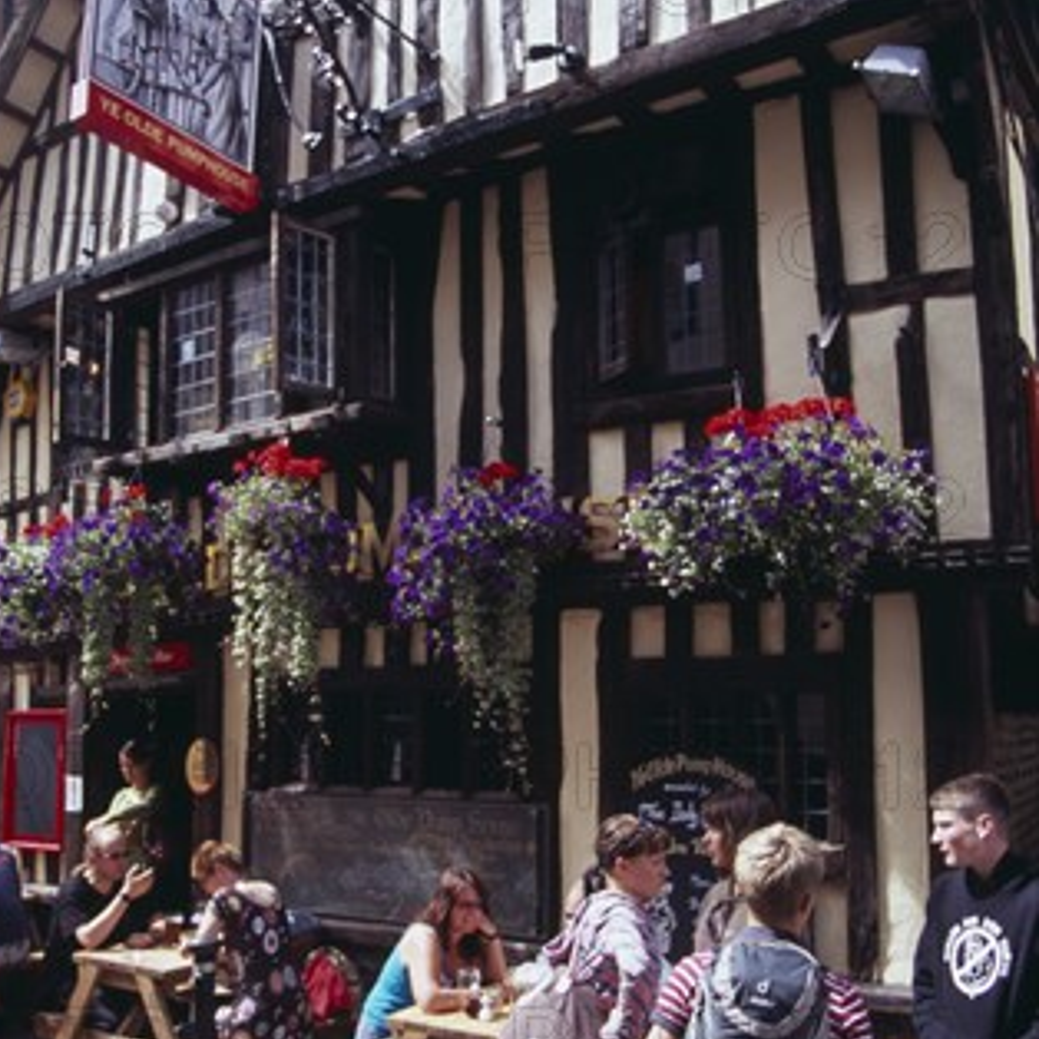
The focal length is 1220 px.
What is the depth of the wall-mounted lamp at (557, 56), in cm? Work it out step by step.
Edges: (525, 48), (587, 63)
Physical span ~ 34.1 cm
Span in the image = sqrt((587 - 525)**2 + (63 - 48)**2) = 64 px
Depth = focal length * physical span / span in the image = 1220 * 34.1 / 64 = 650.0 cm
